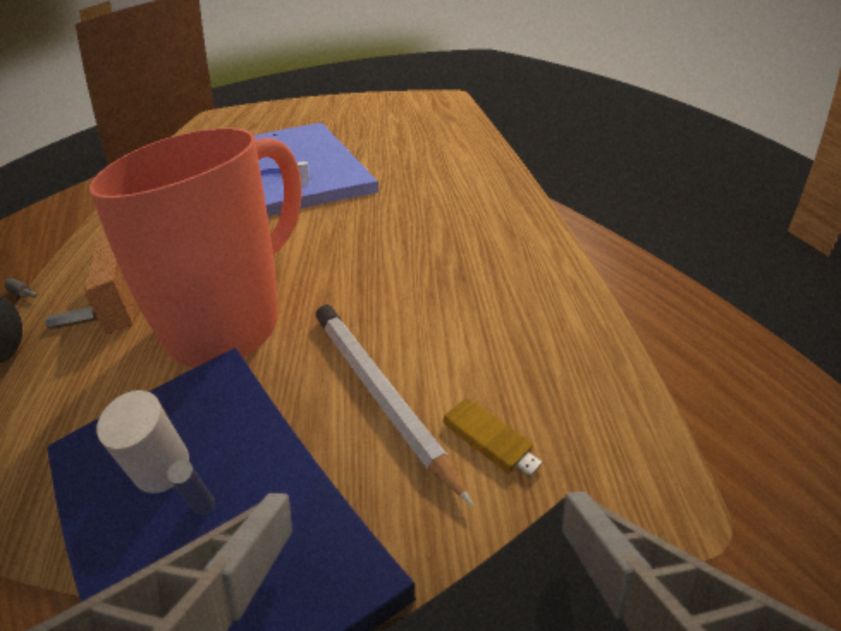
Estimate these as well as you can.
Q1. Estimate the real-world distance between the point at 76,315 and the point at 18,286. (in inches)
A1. 3.5 inches.

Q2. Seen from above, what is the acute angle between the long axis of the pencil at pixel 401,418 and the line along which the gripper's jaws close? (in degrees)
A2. 57°.

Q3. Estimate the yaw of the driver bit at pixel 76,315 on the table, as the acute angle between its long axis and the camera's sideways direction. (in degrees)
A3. 12°.

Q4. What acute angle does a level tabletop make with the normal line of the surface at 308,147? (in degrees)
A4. 90°.

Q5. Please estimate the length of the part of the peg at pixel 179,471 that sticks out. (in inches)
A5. 0.8 inches.

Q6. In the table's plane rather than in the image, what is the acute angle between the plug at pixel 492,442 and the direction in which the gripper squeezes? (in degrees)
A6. 45°.

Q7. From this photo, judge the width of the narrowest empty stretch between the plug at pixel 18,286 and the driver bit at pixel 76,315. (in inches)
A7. 1.7 inches.

